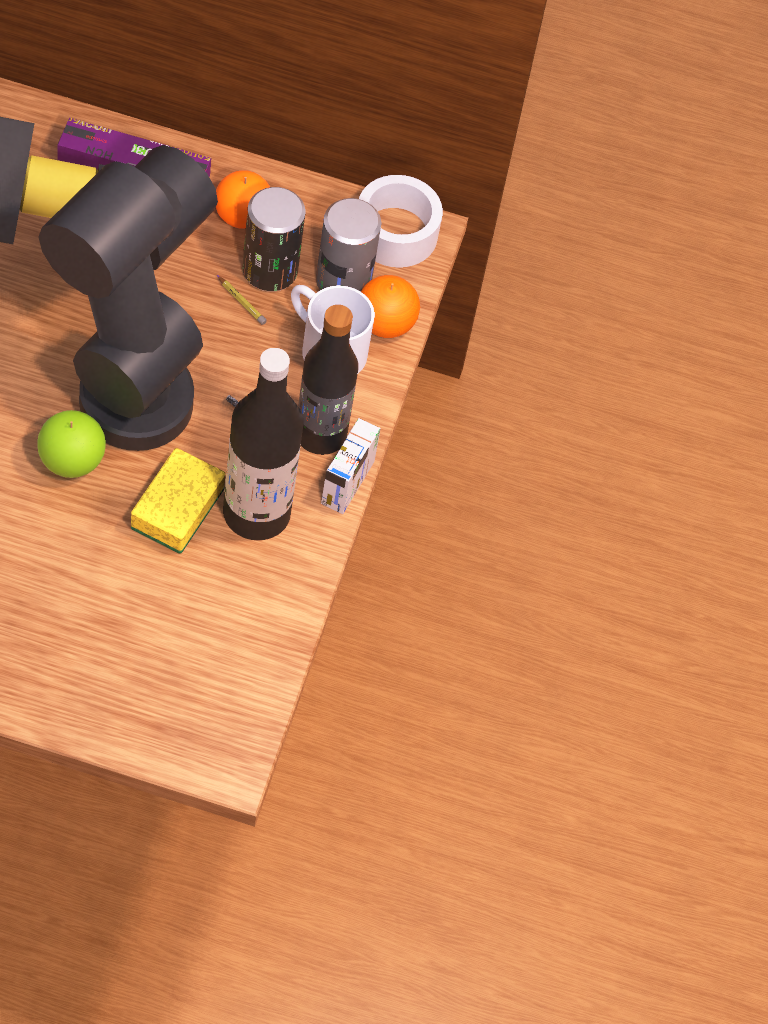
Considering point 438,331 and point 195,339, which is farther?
point 438,331

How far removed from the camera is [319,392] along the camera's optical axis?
9.513 ft

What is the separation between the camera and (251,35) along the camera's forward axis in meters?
3.44

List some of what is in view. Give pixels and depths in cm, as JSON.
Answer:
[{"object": "can", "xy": [348, 244], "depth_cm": 301.5}]

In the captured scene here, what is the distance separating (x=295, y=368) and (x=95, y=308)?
1.022 feet

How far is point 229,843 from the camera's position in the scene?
352.1 cm

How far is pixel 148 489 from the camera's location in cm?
291.6

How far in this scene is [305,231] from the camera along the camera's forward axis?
3164 mm

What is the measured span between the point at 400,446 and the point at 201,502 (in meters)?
0.98

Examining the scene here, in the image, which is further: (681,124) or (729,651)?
(681,124)

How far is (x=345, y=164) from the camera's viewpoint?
360.1cm

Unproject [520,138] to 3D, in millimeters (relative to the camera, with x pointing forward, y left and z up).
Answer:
(4187, -215, 589)

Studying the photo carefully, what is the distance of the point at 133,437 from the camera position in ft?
9.69

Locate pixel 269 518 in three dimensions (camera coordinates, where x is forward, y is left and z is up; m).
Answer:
(2.901, 0.125, -0.007)

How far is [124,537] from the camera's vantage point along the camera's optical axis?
2924mm

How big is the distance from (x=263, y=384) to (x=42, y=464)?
0.36m

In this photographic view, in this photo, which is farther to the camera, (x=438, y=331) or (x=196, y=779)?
(x=438, y=331)

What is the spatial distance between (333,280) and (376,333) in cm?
8.1
